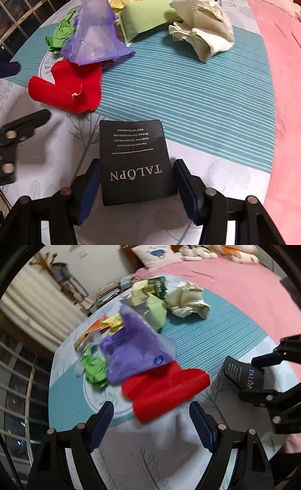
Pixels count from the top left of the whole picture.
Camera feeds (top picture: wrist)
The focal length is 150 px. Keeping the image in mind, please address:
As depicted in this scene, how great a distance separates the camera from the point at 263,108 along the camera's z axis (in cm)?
13.8

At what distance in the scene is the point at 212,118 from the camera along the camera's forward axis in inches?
5.60

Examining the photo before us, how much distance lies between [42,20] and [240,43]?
2.916ft

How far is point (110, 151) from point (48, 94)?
0.086 meters

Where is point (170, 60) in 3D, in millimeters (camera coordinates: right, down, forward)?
(26, -79, 180)

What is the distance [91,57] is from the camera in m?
0.136

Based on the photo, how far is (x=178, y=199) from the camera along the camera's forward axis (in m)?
0.117

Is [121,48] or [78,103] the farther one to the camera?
[121,48]

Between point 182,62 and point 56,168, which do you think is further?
point 182,62

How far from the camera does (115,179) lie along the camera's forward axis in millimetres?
110

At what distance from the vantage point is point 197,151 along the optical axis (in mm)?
133

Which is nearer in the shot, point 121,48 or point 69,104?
point 69,104

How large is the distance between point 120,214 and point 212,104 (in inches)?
5.49

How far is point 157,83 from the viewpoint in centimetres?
16.8

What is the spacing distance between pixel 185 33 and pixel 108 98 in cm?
12.3

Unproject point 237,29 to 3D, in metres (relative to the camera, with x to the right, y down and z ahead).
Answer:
(0.154, -0.158, 0.195)

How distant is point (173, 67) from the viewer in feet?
0.571
